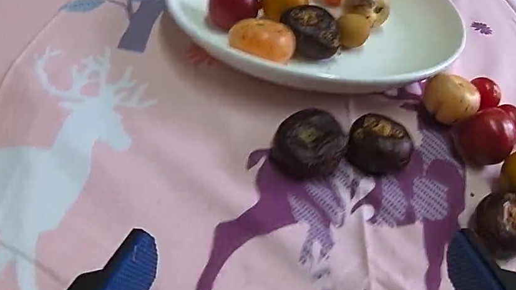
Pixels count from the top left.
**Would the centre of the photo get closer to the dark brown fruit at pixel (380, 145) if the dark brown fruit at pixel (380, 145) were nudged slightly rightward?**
no

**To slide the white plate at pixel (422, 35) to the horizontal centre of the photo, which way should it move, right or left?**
left

